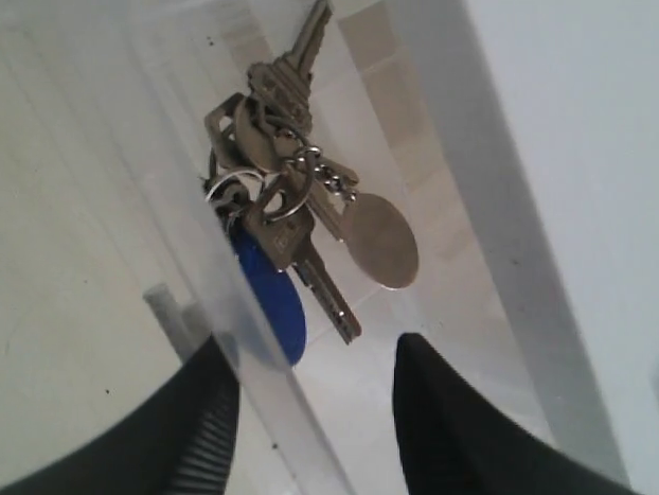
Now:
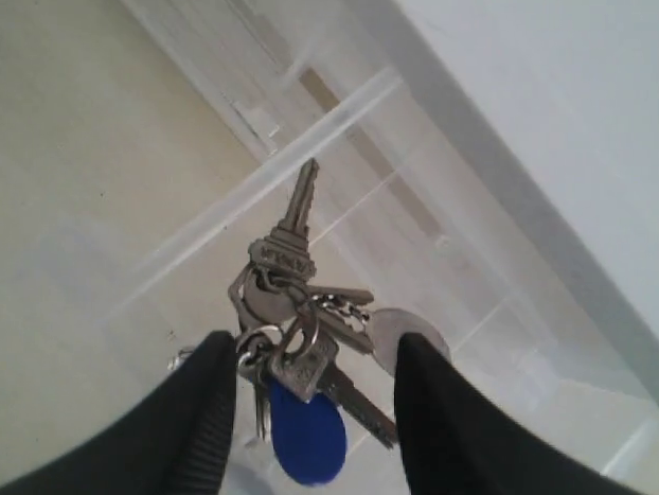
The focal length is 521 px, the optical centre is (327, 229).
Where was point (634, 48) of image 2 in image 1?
[600, 34]
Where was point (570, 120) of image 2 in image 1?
[540, 88]
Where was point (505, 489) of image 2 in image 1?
on the gripper
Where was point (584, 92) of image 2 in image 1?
[555, 62]
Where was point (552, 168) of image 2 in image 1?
[517, 137]
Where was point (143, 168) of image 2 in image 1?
out of view
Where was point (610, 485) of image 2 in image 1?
on the gripper
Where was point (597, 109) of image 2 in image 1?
[562, 86]
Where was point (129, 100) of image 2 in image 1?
out of view
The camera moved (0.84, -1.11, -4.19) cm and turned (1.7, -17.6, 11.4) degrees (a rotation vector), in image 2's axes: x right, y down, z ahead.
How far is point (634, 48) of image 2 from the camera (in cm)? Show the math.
Match in image 1: (600, 34)
Lens distortion: small
With the camera's turn undone = (600, 34) rotated by (-1.7, 17.6, -11.4) degrees = (786, -71)
Disparity in x = 786 − 634 = 152 px
Pixels from centre = 786 − 327 = 459 px
Depth = (focal length × move right − pixels from centre × move ahead) / disparity = (521 × 0.84 − 459 × (-4.19)) / 152 = (437.64 − (-1923.21)) / 152 = 2360.85 / 152 = 15.5 cm
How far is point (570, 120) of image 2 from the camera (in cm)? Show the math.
Match in image 1: (540, 88)
Lens distortion: small
With the camera's turn undone = (540, 88) rotated by (-1.7, 17.6, -11.4) degrees = (717, 15)
Disparity in x = 717 − 570 = 147 px
Pixels from centre = 717 − 327 = 390 px
Depth = (focal length × move right − pixels from centre × move ahead) / disparity = (521 × 0.84 − 390 × (-4.19)) / 147 = (437.64 − (-1634.1)) / 147 = 2071.74 / 147 = 14.1 cm
